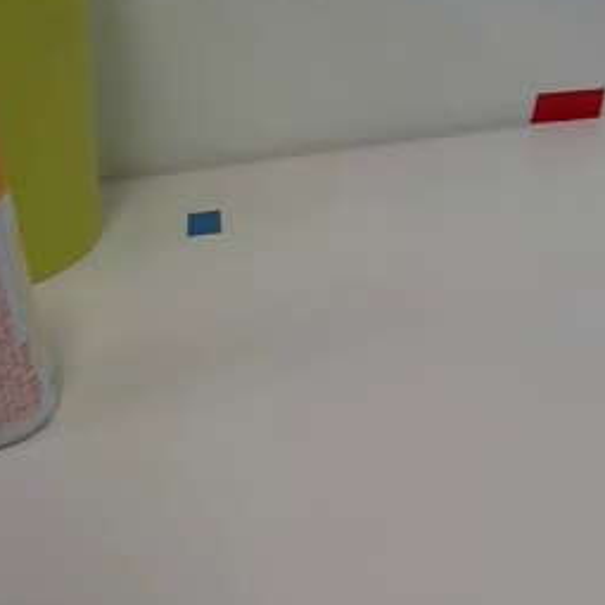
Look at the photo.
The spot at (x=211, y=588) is 0mm above the table.
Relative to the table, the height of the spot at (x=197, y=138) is 17mm.
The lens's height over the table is 177mm.
